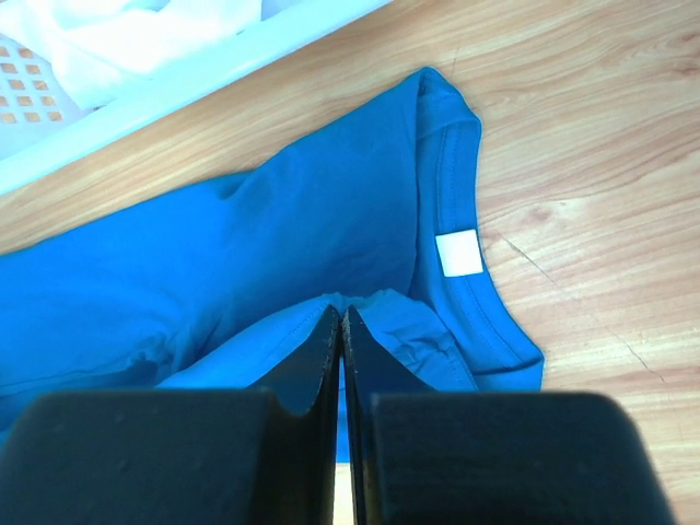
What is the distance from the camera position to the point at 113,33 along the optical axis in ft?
0.65

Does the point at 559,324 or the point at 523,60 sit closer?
the point at 523,60

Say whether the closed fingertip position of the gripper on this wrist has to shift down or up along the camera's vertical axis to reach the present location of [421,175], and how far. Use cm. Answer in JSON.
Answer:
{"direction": "up", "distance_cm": 7.0}

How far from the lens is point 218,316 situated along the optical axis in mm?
303

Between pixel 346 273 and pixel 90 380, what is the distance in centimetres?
23.8

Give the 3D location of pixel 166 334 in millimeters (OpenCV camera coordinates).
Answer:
(-134, 55, 316)

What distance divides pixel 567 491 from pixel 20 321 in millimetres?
429

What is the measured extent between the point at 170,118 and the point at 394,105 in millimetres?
150

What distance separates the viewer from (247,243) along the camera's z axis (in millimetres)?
283

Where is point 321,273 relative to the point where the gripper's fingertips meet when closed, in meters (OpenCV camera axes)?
(-0.015, -0.012, 0.129)

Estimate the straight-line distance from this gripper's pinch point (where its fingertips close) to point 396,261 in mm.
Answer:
120

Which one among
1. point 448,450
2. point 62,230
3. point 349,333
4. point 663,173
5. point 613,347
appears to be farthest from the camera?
point 62,230

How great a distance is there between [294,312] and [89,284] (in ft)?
0.59

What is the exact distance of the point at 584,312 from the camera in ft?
0.81

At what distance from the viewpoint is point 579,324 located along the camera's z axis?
0.822 ft

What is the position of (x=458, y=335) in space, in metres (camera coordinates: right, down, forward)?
(0.071, 0.047, 0.266)

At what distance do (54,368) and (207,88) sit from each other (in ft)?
1.02

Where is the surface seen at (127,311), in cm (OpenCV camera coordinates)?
(-16.5, 3.8, 32.0)

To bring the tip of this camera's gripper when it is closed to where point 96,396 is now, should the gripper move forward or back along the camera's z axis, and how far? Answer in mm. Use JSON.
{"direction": "back", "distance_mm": 116}

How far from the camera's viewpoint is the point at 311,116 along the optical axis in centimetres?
25.8

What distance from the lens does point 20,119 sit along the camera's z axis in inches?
9.99

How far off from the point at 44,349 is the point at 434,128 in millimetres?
353

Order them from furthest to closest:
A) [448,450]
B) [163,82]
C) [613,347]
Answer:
[613,347] > [163,82] > [448,450]

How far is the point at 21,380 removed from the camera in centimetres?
36.3

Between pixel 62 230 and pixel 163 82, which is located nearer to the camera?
pixel 163 82

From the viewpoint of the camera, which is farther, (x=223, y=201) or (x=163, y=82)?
(x=223, y=201)

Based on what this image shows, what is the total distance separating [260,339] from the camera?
251 millimetres
